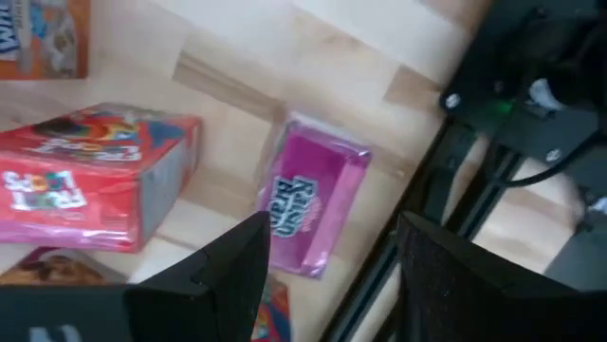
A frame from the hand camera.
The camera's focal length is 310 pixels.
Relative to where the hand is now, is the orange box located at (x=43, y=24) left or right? left
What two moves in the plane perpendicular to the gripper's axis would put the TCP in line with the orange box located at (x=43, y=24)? left by 15.8 centimetres; up by 7.4 centimetres
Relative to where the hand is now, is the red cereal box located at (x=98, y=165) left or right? left
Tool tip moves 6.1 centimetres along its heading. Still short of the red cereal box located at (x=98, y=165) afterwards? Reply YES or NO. NO
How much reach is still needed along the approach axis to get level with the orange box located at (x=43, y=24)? 9.2 centimetres
